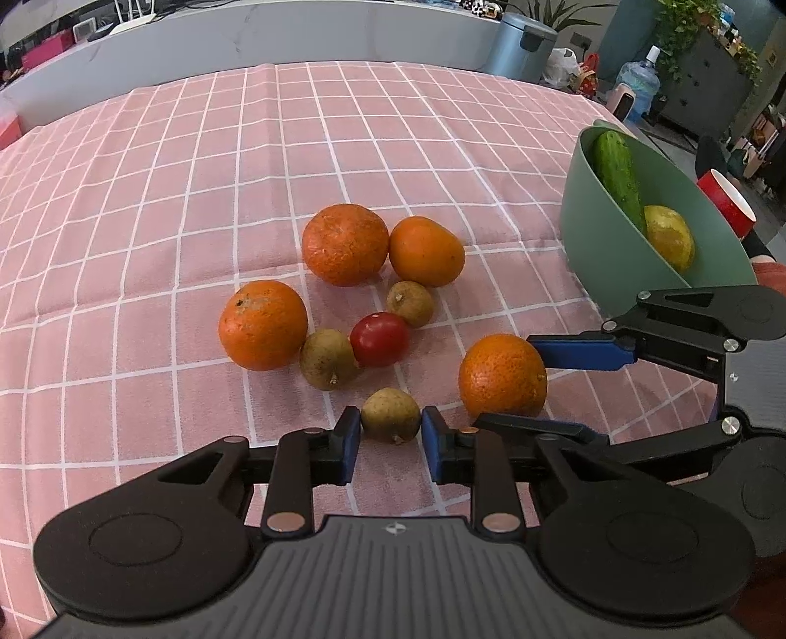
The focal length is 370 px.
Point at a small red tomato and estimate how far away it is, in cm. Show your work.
Location: (380, 335)
Edges: (350, 339), (408, 339)
Size in pixels = 408 - 350 = 58 px
Physical size ~ 2.9 cm
Depth = focal length * physical size / size in pixels = 370 * 2.9 / 58 = 18.5 cm
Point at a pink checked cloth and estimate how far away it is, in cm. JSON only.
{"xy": [140, 207], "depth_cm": 21.7}
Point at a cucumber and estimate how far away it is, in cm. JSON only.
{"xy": [612, 165], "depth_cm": 22.3}
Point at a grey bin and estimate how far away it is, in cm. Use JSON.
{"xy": [522, 45], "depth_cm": 107.9}
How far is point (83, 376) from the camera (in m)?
0.152
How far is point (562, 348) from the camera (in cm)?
16.7
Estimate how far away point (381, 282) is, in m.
0.218
